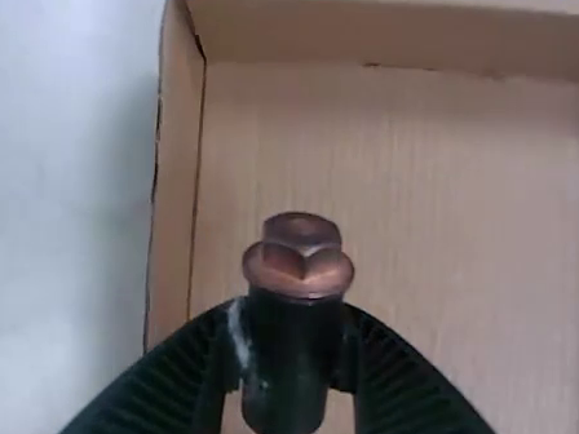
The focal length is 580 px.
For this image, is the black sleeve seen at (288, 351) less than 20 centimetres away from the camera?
yes
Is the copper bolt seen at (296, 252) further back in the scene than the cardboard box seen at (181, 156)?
no
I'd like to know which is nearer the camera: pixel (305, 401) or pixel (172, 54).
pixel (305, 401)
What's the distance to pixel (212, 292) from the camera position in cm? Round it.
20 centimetres
